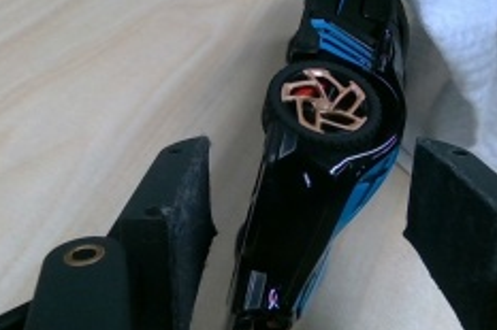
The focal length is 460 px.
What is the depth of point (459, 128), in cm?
14.3
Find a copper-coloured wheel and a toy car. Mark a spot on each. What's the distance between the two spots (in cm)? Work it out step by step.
Copper-coloured wheel: at (329, 103), depth: about 8.3 cm
Toy car: at (329, 165), depth: about 7.8 cm
Difference in the image plane: about 1.1 cm
Depth difference = 8.3 - 7.8 = 0.5 cm
Straight-line distance = sqrt(difference in the image plane^2 + depth difference^2) = sqrt(1.1^2 + 0.5^2) = 1.2 cm
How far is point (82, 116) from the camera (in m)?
0.16
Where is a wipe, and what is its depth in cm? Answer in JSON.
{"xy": [470, 26], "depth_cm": 12.2}
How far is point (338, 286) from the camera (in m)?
0.13
